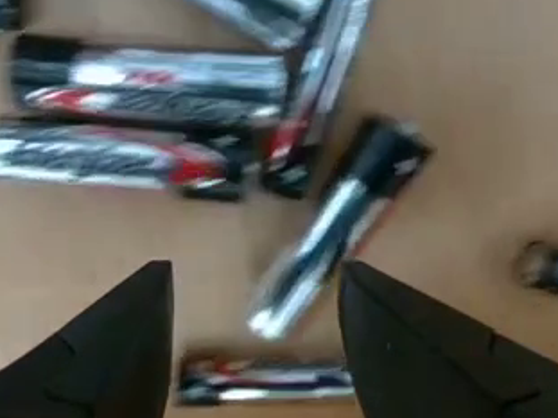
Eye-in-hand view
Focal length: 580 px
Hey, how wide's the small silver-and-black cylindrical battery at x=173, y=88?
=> About 14 millimetres.
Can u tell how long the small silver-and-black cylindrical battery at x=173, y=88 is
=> About 50 millimetres.
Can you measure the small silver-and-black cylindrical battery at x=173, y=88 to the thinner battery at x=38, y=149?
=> About 28 millimetres.
